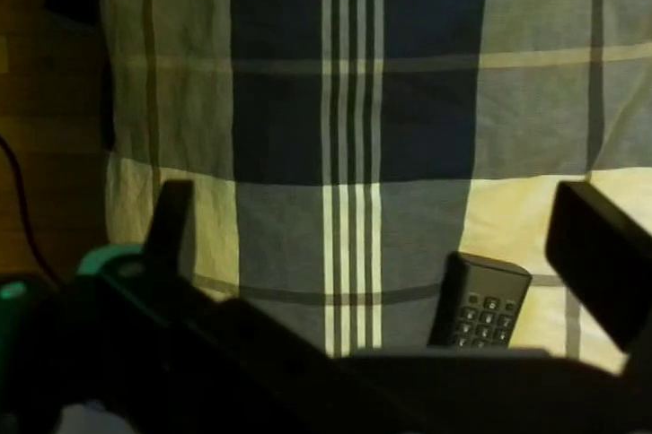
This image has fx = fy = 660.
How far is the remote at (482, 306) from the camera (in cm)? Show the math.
Real span ~ 5.1 cm
Opposite edges: (440, 297), (517, 315)
Apparent span = sqrt((517 - 440)**2 + (315 - 297)**2) = 79 px
Depth = focal length * real span / apparent span = 660 * 5.1 / 79 = 42.6 cm
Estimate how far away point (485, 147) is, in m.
0.425
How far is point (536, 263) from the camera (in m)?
0.450
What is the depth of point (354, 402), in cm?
7.5
